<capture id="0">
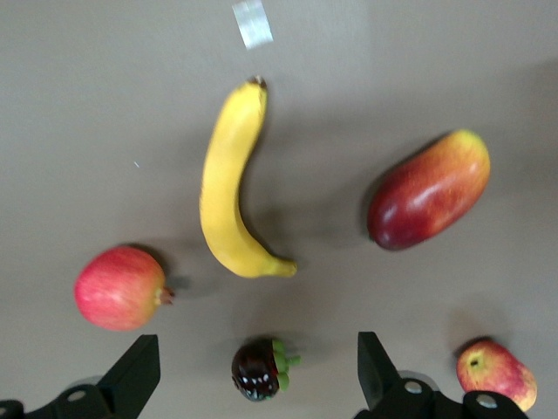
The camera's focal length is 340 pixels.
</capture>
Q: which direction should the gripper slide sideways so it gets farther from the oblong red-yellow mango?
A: Left.
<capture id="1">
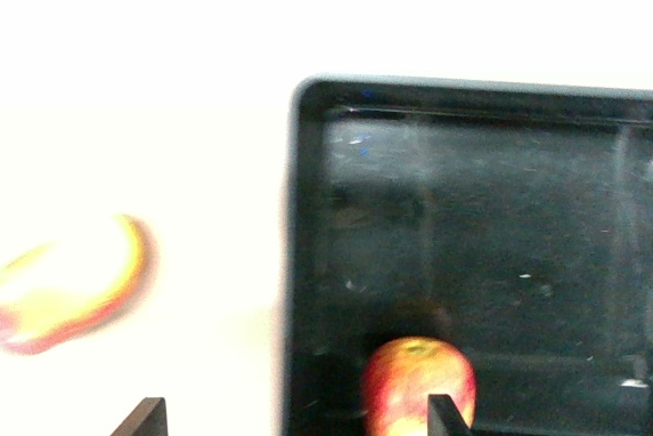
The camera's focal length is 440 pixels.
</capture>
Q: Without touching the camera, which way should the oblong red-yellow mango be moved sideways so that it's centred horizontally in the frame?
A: Right.
